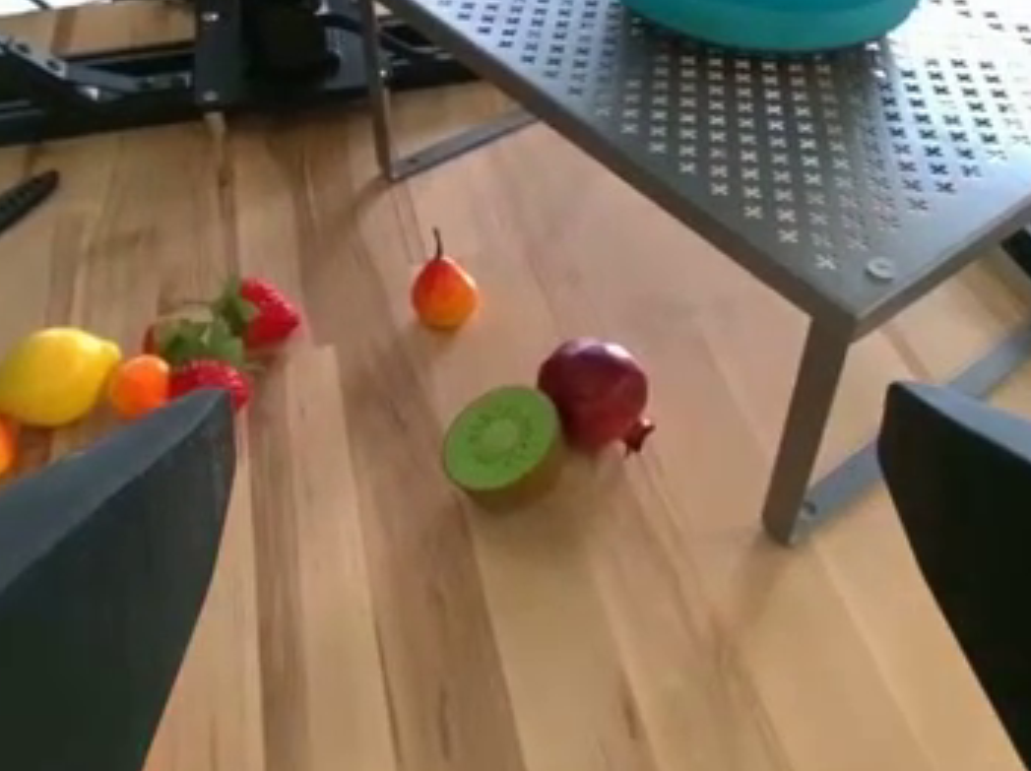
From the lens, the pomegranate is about 15.8 in away.
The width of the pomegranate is 1.6 in.
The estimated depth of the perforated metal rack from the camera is 13.7 in.
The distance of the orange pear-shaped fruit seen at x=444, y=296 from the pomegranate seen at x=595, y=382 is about 3.9 in.
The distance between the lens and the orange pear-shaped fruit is 18.5 in.
